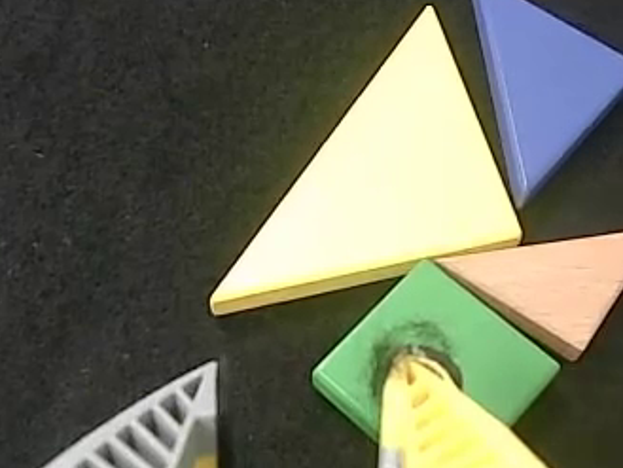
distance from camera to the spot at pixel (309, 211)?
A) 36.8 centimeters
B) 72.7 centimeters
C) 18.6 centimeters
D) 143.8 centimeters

C

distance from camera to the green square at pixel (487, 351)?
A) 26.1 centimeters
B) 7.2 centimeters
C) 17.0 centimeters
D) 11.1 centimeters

C

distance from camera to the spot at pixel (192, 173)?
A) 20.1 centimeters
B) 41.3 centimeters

A

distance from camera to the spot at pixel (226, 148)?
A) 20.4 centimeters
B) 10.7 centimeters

A

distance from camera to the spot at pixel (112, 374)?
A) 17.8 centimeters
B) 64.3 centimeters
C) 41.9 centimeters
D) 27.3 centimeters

A

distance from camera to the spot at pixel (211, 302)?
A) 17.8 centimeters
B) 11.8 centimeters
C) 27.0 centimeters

A

